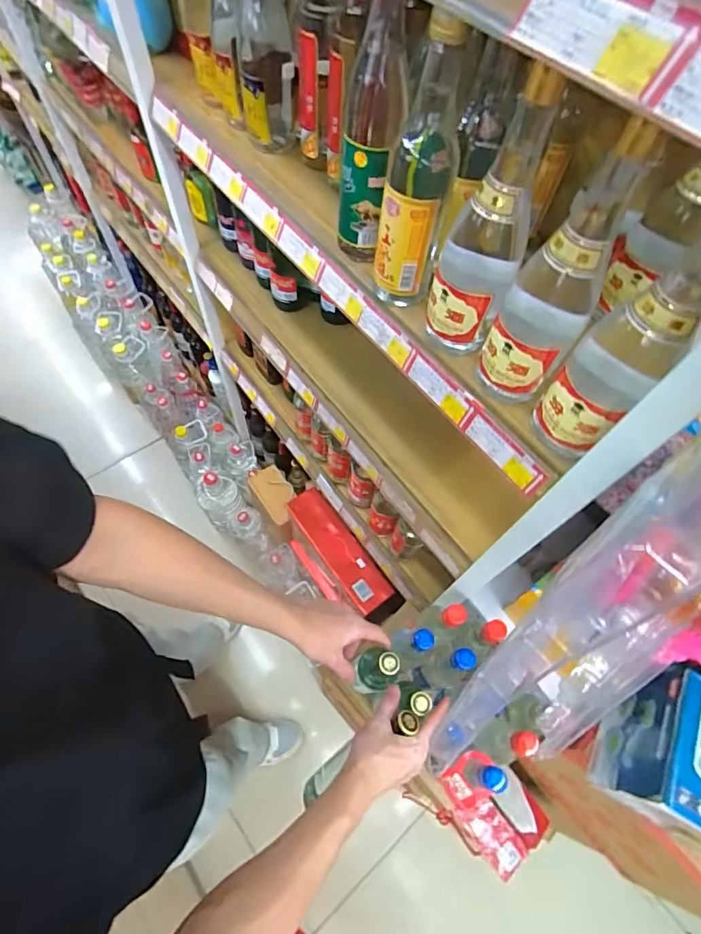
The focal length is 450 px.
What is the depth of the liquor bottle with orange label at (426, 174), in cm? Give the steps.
Edges: (462, 20), (385, 302)
True size ≈ 28.1 cm
Size in the image = √((462 - 385)² + (302 - 20)²) = 292 px
Depth = focal length × true size / size in the image = 450 × 28.1 / 292 = 43.3 cm
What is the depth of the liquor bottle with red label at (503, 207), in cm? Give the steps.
Edges: (564, 77), (433, 340)
True size ≈ 26.4 cm
Size in the image = √((564 - 433)² + (340 - 77)²) = 294 px
Depth = focal length × true size / size in the image = 450 × 26.4 / 294 = 40.4 cm
